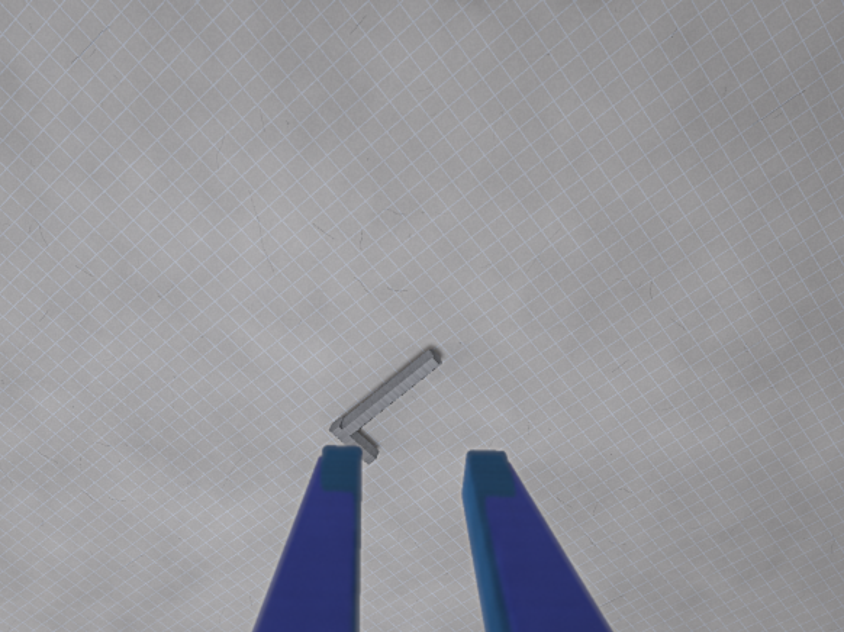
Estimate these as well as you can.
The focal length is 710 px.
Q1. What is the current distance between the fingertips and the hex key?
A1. approx 20.7 cm

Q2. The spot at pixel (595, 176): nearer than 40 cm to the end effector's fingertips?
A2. Yep.

